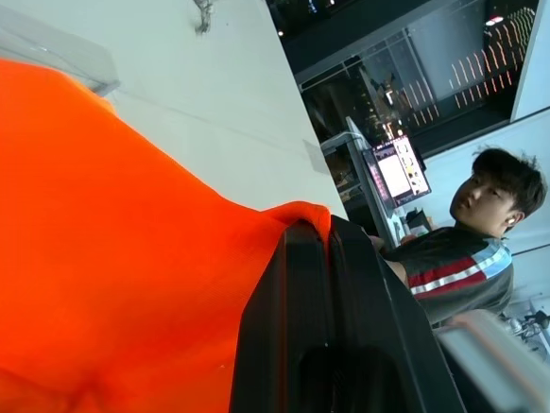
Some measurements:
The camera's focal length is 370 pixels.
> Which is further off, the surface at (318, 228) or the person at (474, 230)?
person at (474, 230)
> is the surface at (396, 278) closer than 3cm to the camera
No
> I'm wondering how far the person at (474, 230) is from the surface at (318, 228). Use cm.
101.8
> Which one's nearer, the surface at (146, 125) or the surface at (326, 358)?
surface at (326, 358)
